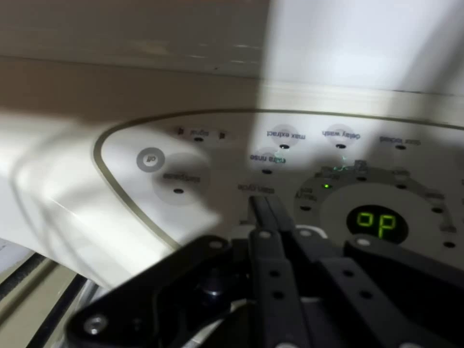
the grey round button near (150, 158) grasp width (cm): 1.9
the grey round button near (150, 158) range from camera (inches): 9.2
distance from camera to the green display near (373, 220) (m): 0.204
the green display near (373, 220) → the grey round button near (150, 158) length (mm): 141
